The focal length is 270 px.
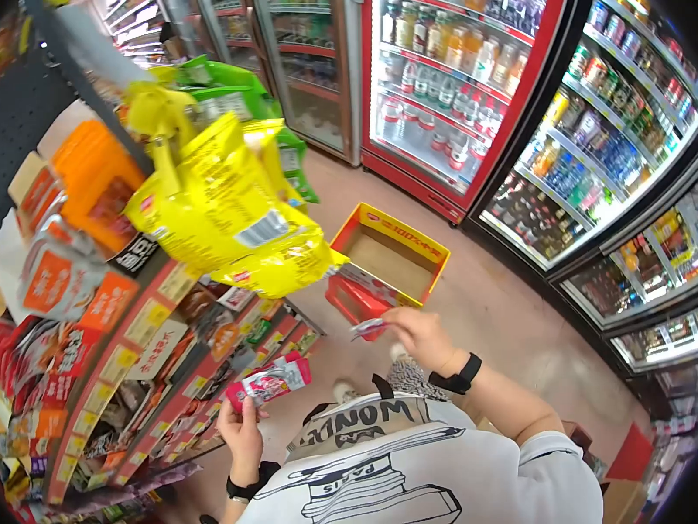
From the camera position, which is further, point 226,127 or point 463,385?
point 463,385

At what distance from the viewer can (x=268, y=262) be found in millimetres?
251

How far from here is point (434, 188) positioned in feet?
4.438

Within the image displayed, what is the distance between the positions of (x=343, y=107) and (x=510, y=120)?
2.686 feet

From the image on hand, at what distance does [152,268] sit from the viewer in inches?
8.43

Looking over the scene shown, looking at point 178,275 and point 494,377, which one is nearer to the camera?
point 178,275

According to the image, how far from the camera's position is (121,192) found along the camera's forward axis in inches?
5.89

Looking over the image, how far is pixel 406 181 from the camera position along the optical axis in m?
1.436

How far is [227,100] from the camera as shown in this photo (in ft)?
0.520

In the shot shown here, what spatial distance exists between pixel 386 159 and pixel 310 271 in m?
1.347

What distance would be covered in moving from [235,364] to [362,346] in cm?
85.3

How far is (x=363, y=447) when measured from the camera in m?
0.238

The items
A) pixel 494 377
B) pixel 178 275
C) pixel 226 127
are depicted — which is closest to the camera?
pixel 226 127

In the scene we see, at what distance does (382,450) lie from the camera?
0.222m

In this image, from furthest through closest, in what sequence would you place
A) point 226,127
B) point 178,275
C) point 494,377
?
point 494,377 → point 178,275 → point 226,127

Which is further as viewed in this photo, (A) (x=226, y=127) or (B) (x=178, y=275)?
(B) (x=178, y=275)

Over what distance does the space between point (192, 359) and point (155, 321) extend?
23.1 centimetres

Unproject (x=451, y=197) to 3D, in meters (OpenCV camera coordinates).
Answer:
(0.541, -0.336, 1.308)

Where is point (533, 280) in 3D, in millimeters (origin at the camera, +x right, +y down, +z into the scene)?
(1080, 106, 1290)

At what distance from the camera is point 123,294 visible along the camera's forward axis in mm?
191

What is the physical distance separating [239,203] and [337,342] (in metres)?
1.213

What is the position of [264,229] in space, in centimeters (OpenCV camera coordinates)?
(-6.1, -2.4, 18.8)

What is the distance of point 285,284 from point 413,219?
4.741ft
